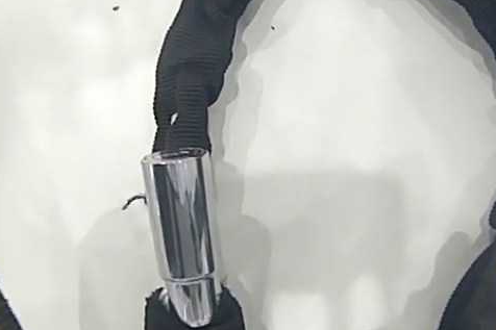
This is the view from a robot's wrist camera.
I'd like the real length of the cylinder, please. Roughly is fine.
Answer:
Roughly 50 millimeters
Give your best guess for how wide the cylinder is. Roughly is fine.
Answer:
Roughly 17 millimeters
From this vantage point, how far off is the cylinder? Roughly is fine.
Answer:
Roughly 131 millimeters
